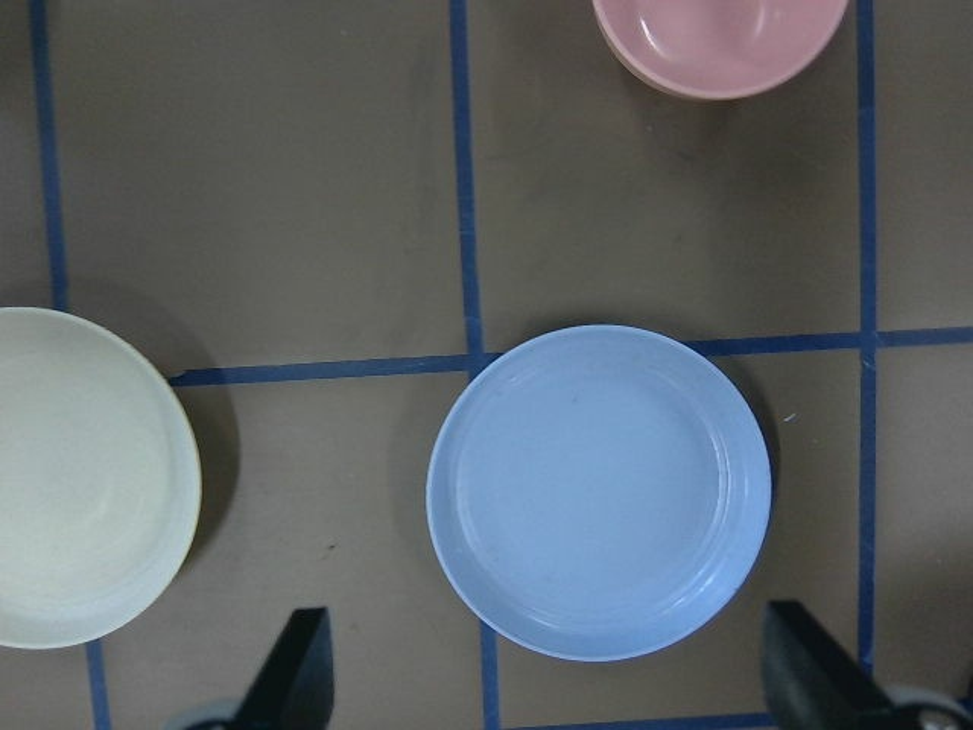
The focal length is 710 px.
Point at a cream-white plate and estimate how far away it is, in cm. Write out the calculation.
Pixel: (84, 481)
Edge pixels: (101, 327), (101, 636)
Size in pixels = 636 − 327 = 309 px
Real size ≈ 18.2 cm
Depth = focal length × real size / size in pixels = 710 × 18.2 / 309 = 41.8 cm
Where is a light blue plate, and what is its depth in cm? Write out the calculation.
Pixel: (596, 490)
Edge pixels: (476, 615), (721, 371)
Size in pixels = √((721 − 476)² + (615 − 371)²) = 346 px
Real size ≈ 20.3 cm
Depth = focal length × real size / size in pixels = 710 × 20.3 / 346 = 41.7 cm
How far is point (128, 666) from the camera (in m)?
0.443
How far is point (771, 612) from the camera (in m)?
0.142
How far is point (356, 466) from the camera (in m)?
0.433
